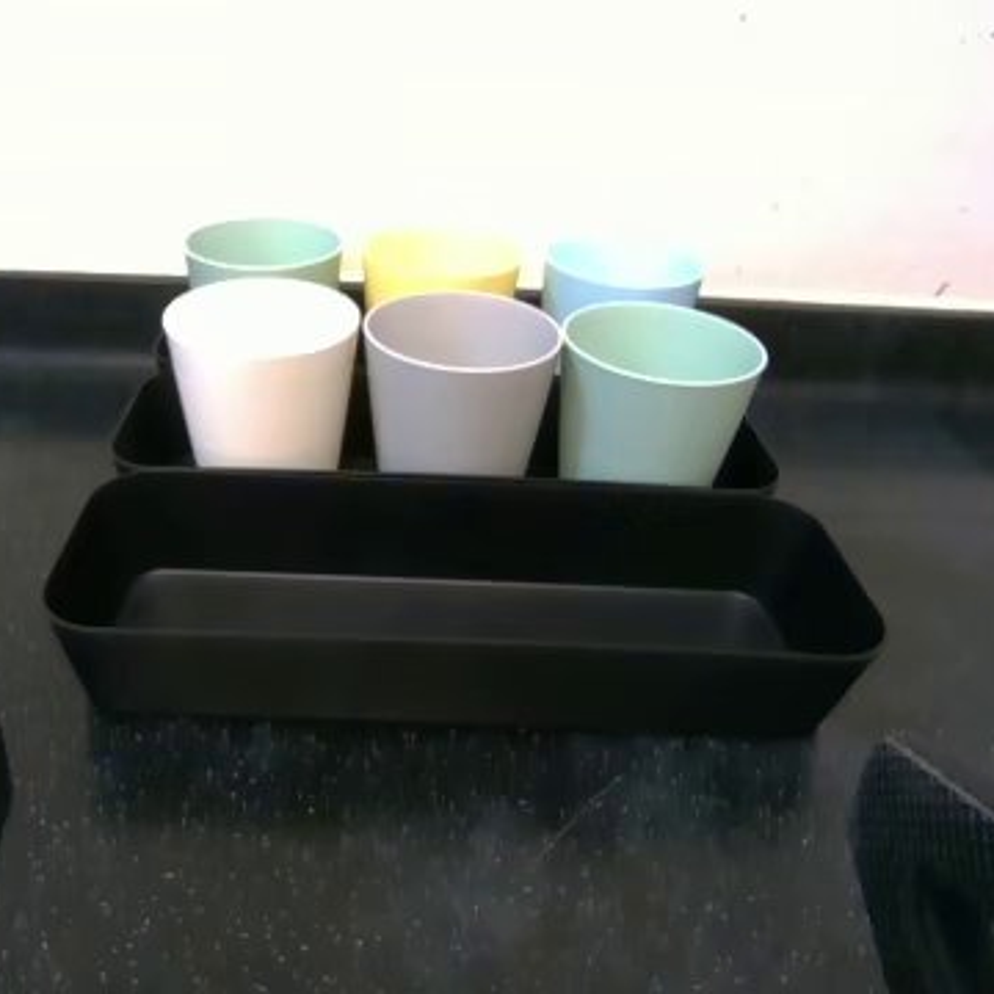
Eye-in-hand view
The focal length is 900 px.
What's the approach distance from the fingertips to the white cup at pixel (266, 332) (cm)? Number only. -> 30.7
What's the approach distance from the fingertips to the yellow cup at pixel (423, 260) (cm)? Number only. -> 39.0
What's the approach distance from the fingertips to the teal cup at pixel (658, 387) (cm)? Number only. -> 24.9
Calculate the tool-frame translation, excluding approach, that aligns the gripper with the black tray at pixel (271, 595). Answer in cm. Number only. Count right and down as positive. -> [-5.8, 11.4]
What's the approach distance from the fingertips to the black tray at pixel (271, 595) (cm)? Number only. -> 21.9
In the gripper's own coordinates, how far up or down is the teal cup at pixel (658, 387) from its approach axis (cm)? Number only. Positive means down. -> 3.7
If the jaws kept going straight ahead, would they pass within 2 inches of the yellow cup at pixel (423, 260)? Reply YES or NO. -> YES
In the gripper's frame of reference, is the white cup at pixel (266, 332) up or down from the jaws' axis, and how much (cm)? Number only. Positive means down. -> 3.5
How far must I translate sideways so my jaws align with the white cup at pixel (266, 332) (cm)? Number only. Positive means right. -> -7.1
